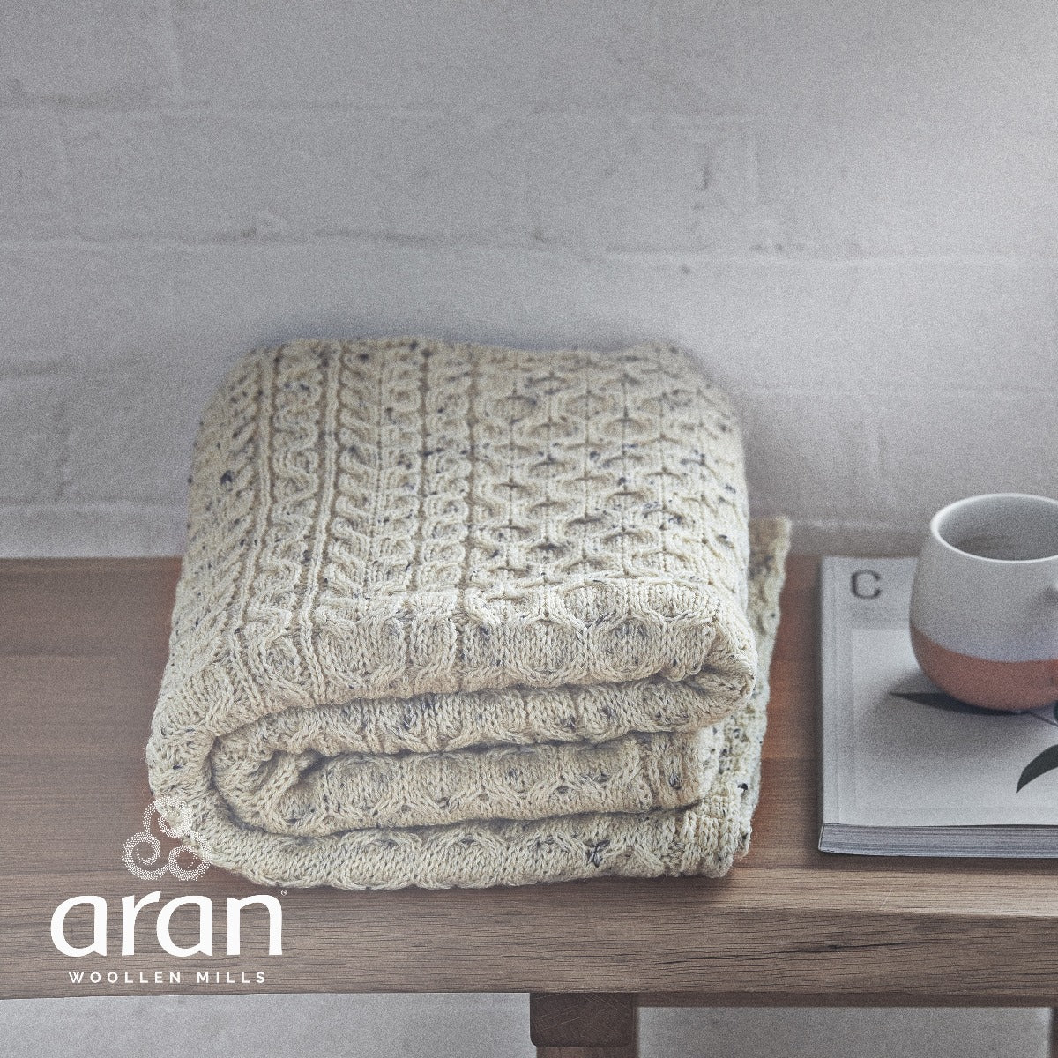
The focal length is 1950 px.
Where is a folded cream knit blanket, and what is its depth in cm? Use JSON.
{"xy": [465, 619], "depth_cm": 89.0}
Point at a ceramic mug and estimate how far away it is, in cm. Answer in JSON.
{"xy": [1010, 603], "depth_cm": 94.9}
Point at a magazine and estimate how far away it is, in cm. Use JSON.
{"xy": [1057, 753], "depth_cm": 96.8}
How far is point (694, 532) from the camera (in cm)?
95.1
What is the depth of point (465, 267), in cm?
110.7
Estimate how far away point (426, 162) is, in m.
1.077
